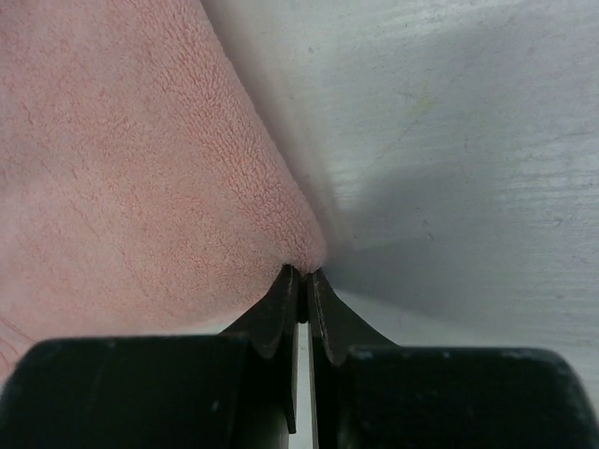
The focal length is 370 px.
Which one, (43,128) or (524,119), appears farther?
(43,128)

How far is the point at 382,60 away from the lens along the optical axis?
111 millimetres

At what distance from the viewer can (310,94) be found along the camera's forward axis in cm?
12.3

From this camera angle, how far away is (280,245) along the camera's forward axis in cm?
13.6

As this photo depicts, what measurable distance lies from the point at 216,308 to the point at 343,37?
0.119 meters

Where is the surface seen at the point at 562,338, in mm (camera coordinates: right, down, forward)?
(87, 37, 124)

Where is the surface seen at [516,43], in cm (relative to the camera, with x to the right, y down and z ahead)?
(5.6, -5.0, 9.7)

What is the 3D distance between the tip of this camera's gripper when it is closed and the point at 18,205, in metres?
0.139

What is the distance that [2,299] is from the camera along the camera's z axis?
216 millimetres

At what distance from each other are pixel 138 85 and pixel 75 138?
0.040 metres

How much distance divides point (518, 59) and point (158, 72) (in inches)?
4.27

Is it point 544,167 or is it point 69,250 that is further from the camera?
point 69,250

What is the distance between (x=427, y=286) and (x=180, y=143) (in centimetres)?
10.3

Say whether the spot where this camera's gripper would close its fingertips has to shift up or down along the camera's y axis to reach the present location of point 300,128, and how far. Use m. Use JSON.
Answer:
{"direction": "up", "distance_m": 0.054}

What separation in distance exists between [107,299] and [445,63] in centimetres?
18.1

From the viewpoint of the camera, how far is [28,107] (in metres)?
0.141

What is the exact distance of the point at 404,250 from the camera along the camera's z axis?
5.22 inches

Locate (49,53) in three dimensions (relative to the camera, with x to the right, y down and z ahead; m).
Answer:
(-0.092, -0.063, 0.130)

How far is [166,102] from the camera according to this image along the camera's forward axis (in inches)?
4.88

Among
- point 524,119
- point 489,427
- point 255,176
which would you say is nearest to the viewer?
point 489,427

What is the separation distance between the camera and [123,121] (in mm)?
132

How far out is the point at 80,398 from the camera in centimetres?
3.1

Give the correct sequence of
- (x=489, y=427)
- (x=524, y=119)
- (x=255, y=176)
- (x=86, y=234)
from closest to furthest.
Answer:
(x=489, y=427), (x=524, y=119), (x=255, y=176), (x=86, y=234)

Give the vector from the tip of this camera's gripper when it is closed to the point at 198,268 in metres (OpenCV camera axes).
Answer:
(-0.044, -0.002, 0.005)

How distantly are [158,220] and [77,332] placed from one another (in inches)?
4.47

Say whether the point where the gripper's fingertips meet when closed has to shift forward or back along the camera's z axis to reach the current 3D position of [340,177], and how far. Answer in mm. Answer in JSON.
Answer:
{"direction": "back", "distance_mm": 18}

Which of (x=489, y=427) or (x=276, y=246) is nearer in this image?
(x=489, y=427)
